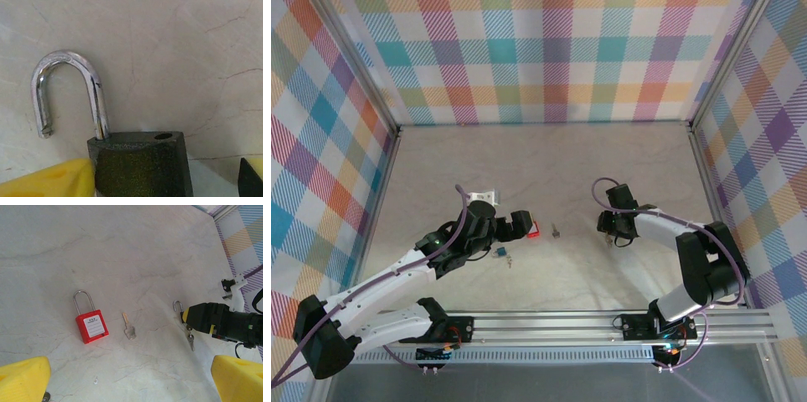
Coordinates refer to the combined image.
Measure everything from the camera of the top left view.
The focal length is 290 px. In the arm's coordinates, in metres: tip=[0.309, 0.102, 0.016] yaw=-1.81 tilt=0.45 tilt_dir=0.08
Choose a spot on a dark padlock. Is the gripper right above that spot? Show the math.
Dark padlock: at (142, 186)
Spot straight below the gripper: (167, 174)
Gap right in the image ≈ -0.006 m
Gap up in the image ≈ 0.000 m
Image right, in the arm's axes = (cos(yaw), sin(yaw)) = (cos(-1.81), sin(-1.81)) = (-0.237, -0.972)
Image up, in the arm's axes = (-sin(yaw), cos(yaw)) = (0.972, -0.237)
Move = gap right × image right + gap up × image up = -0.006 × (-0.237, -0.972) + 0.000 × (0.972, -0.237) = (0.001, 0.006) m
New position = tip + move = (0.309, 0.102) + (0.001, 0.006) = (0.310, 0.108) m
Length of the move = √(0.001² + 0.006²) = 0.006 m
Lined up (within 0.02 m)? 0.006 < 0.02, so yes
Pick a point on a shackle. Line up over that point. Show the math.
Shackle: at (98, 102)
Spot straight below the gripper: (167, 174)
Gap right in the image ≈ -0.024 m
Gap up in the image ≈ 0.022 m
Image right, in the arm's axes = (cos(yaw), sin(yaw)) = (cos(-1.81), sin(-1.81)) = (-0.237, -0.972)
Image up, in the arm's axes = (-sin(yaw), cos(yaw)) = (0.972, -0.237)
Move = gap right × image right + gap up × image up = -0.024 × (-0.237, -0.972) + 0.022 × (0.972, -0.237) = (0.027, 0.018) m
New position = tip + move = (0.309, 0.102) + (0.027, 0.018) = (0.336, 0.120) m
Length of the move = √(0.027² + 0.018²) = 0.032 m
Lined up before the move (within 0.02 m)? 0.032 ≥ 0.02, so no
